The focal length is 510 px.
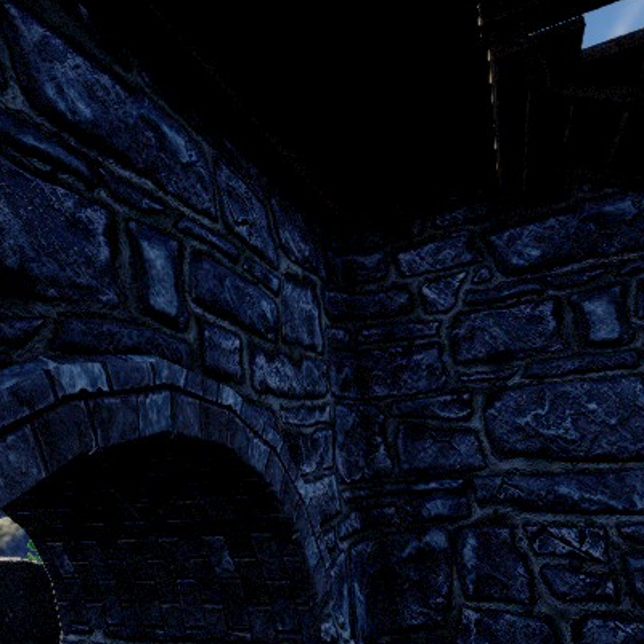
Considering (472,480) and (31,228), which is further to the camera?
(472,480)

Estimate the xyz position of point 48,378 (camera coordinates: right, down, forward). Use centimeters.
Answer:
(-81, 17, 144)

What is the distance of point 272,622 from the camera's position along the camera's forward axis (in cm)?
300

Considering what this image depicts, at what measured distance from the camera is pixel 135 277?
6.79ft

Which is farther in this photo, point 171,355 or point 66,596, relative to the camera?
point 66,596

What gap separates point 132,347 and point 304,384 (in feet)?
5.95

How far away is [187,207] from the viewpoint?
101 inches

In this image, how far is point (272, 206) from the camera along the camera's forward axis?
368 cm

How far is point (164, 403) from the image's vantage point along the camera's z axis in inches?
75.9

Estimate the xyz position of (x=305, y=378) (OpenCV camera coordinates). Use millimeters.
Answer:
(-129, 418, 3680)

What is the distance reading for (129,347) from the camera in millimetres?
1941

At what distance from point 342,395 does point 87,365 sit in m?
2.99

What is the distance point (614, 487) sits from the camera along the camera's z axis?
3962 millimetres

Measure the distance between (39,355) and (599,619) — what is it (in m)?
4.30

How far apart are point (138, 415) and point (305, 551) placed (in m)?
1.60

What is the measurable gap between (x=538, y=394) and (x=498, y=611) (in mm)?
1770

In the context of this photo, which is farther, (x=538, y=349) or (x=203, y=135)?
(x=538, y=349)

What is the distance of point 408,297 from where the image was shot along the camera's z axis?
473 centimetres

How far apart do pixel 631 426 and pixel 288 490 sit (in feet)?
9.08

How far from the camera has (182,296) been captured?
7.76ft

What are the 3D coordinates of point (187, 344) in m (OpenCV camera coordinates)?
(-0.63, 0.11, 2.32)

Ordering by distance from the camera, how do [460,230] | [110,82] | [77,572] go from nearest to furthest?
[110,82]
[77,572]
[460,230]

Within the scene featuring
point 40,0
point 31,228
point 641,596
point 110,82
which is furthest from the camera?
point 641,596
